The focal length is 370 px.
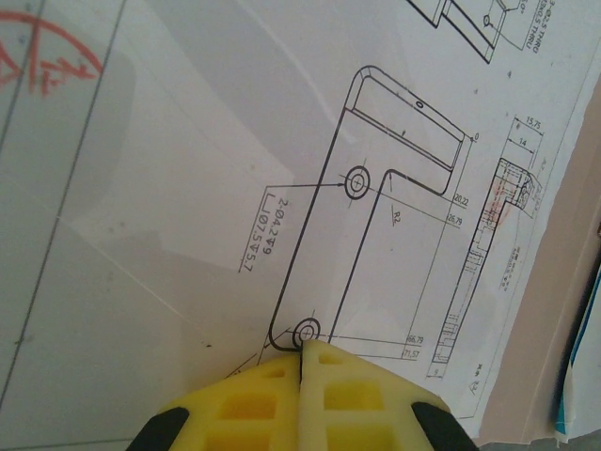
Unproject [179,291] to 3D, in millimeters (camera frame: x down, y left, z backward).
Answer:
(13, 23, -71)

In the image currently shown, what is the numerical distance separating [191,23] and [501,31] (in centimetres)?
9.5

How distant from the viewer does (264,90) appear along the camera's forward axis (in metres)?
0.072

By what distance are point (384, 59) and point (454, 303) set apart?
0.081m

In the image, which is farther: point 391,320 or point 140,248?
point 391,320

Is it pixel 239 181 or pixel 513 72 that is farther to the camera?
pixel 513 72

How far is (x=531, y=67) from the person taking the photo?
122 mm

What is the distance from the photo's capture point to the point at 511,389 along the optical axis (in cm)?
16.2

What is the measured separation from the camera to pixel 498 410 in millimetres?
159

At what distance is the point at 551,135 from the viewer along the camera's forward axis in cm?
13.8

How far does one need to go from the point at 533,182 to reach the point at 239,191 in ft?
0.386

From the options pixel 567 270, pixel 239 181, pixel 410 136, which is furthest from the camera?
pixel 567 270

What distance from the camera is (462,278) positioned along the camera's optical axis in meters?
0.123

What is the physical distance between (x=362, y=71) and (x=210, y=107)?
3.8 centimetres

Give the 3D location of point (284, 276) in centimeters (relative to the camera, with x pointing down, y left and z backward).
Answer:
(1.2, 0.4, -8.3)

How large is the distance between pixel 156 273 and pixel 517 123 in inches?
4.79

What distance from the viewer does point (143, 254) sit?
66 millimetres

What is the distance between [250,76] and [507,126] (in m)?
0.092

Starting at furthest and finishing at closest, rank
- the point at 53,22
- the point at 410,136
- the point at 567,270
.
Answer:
the point at 567,270
the point at 410,136
the point at 53,22

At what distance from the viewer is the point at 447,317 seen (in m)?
0.123

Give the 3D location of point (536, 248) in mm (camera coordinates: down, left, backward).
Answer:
(9, -95, -149)

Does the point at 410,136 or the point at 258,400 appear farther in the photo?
the point at 410,136

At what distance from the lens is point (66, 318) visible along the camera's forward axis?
6.1 centimetres
